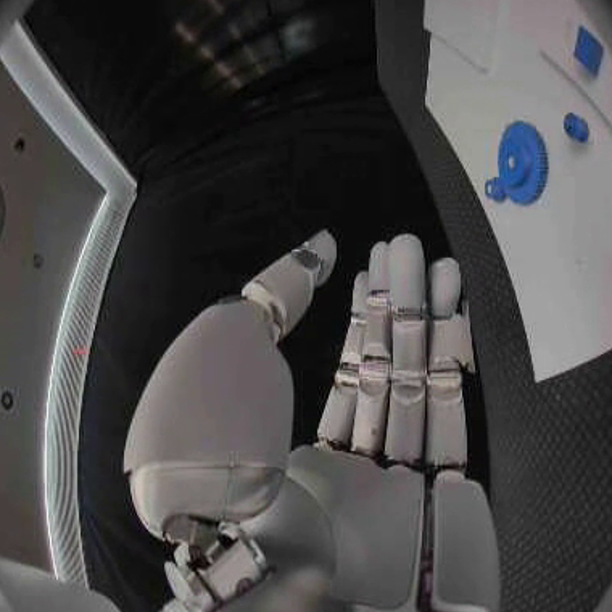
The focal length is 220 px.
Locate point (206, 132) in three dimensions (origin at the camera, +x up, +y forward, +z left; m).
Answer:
(0.885, 1.140, 0.623)

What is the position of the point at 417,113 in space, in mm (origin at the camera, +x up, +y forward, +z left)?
(309, 337, -219)

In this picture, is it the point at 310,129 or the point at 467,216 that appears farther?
the point at 310,129

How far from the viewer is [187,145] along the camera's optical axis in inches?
45.97

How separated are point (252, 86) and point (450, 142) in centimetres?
119.9

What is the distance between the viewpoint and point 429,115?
0.290m

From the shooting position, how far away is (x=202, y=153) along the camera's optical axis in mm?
1085

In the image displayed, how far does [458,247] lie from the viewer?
0.960 ft

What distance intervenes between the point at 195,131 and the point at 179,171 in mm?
233

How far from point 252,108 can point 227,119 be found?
0.599 ft

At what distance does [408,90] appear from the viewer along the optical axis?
0.347 m

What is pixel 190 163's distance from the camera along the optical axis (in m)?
1.102

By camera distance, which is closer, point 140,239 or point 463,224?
point 463,224

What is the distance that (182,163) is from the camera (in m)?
1.146

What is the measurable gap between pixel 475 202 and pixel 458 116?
0.316 ft

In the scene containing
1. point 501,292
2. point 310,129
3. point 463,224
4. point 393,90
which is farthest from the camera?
point 310,129

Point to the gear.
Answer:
[516, 153]

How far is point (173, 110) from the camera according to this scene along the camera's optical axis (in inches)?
37.44
